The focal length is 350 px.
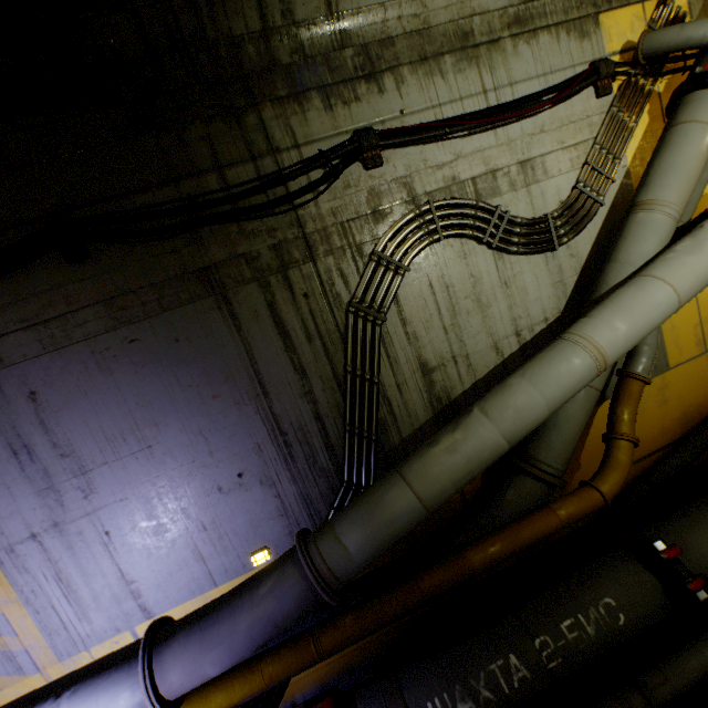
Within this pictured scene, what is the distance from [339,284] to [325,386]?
112 centimetres

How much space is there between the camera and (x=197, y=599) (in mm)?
3857

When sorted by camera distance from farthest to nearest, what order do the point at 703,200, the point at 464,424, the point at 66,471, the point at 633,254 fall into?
the point at 703,200, the point at 633,254, the point at 66,471, the point at 464,424

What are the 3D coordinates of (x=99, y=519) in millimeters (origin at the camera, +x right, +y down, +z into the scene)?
(-2569, 1666, 3566)

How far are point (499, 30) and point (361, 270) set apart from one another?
10.0ft

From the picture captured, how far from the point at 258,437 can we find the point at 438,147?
372cm

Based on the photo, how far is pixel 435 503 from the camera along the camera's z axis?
2.97 m

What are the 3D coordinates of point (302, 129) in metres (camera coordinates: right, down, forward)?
(-0.52, -2.26, 3.58)

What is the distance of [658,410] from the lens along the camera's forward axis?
4.92 m

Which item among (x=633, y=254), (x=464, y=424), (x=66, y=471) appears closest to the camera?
(x=464, y=424)

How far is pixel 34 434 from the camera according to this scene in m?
3.37

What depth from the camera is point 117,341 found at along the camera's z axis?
3.43m

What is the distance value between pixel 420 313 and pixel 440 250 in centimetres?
75

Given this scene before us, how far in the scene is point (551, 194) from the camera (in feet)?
13.9

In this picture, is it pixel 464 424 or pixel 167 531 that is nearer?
pixel 464 424

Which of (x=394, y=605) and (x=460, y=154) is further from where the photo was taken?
(x=460, y=154)

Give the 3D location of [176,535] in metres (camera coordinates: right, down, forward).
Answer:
(-1.88, 1.92, 3.74)

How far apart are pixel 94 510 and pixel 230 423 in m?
1.56

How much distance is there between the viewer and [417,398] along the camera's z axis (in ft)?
13.6

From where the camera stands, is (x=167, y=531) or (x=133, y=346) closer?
(x=133, y=346)

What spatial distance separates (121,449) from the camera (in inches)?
139

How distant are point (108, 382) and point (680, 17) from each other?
7.70m

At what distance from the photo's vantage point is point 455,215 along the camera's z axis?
3938 millimetres
